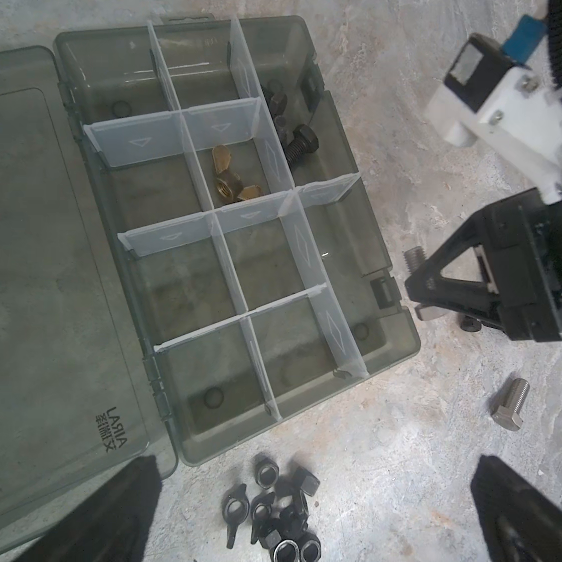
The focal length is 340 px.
Q1. From the viewpoint of someone standing in front of the camera but facing away from the lens, on which side, left or right, does the silver screw at pixel (x=508, y=412) sit relative to the lid at pixel (x=3, y=404)?
A1. right

Q2. If this photo were rotated 90 degrees clockwise, would the silver screw at pixel (x=508, y=412) be above or below the lid at pixel (x=3, y=404)?
A2. below

Q3. Does the lid at pixel (x=3, y=404) fail to be farther from the camera than the silver screw at pixel (x=508, y=412)?
A3. yes

Q4. If a ripple spread out evenly in all directions from the camera, which object would it pass second, the lid at pixel (x=3, y=404) or the silver screw at pixel (x=508, y=412)?
A4. the silver screw

